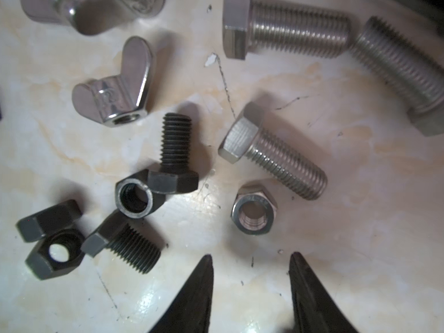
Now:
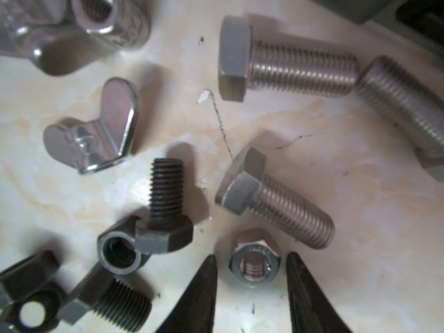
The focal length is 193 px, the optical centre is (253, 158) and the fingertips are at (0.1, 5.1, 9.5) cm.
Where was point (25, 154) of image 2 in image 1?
[56, 111]
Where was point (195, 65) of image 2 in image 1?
[204, 32]
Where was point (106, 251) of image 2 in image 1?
[123, 197]
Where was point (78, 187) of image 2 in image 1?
[99, 143]
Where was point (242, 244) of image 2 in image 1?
[242, 195]
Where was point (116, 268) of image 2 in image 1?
[130, 212]
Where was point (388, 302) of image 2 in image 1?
[381, 262]
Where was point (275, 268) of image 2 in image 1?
[272, 218]
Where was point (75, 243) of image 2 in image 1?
[96, 194]
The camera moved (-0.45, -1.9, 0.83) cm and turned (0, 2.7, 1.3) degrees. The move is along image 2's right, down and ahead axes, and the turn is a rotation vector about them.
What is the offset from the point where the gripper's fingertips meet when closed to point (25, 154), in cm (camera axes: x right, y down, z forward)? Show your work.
Match in image 1: (56, 111)
Lens distortion: small, but non-square pixels can throw off triangulation
Depth ≈ 9.0 cm
Right of the camera = (x - centre x) * depth / focal length = (25 - 253) * 9.0 / 193 = -10.6 cm
Down from the camera = (y - centre y) * depth / focal length = (154 - 158) * 9.0 / 193 = -0.2 cm
Offset = (right, down, depth) - fingertips = (-10.6, -0.2, 9.0) - (0.1, 5.1, 9.5) = (-10.7, -5.3, -0.5) cm
Is that point where the fingertips would close? no
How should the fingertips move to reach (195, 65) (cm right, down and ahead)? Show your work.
Match in image 1: (204, 32)
Lens distortion: small
Corrected for the turn = (204, 32) rotated by (0, -2.7, -1.3) degrees = (191, 32)
Disparity in y = 32 - 65 = -33 px
Pixels from centre = 32 - 158 = -126 px
Depth = (focal length * move down - pixels from centre * move ahead) / disparity = (193 * (-1.9) - (-126) * 0.83) / (-33) = (-366.7 - (-104.58)) / (-33) = -262.12 / (-33) = 7.9 cm
Right of the camera ≈ -2.4 cm
Down from the camera ≈ -3.5 cm
Offset = (right, down, depth) - fingertips = (-2.4, -3.5, 7.9) - (0.1, 5.1, 9.5) = (-2.5, -8.6, -1.6) cm
Is that point where the fingertips would close? no
